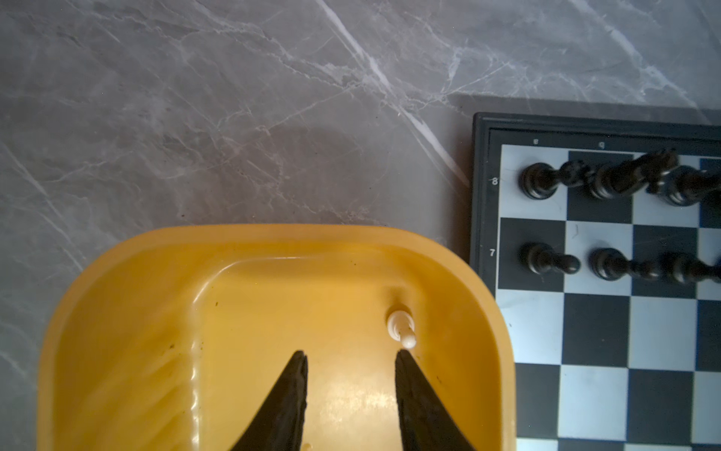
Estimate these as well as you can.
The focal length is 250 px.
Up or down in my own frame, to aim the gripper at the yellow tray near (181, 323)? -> To aim directly at the yellow tray near (181, 323), the end effector must shift, in its own frame, down.
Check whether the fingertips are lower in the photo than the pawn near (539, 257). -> Yes.
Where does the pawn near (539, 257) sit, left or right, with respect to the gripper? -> For the pawn near (539, 257), it's right.
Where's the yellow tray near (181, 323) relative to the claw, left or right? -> Looks like left.
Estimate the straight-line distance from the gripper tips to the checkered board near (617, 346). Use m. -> roughly 0.146 m
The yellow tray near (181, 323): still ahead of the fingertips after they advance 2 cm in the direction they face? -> Yes
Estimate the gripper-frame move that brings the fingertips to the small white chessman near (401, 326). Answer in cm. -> It's 2.9 cm right, 2.4 cm down and 3.9 cm forward in the gripper's frame.
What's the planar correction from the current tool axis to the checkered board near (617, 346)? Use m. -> To line the gripper up with the checkered board near (617, 346) in its own frame, it should move 0.140 m right and 0.027 m down.
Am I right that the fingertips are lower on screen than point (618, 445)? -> No.
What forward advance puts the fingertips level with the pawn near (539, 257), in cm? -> 4.1 cm along the approach axis.
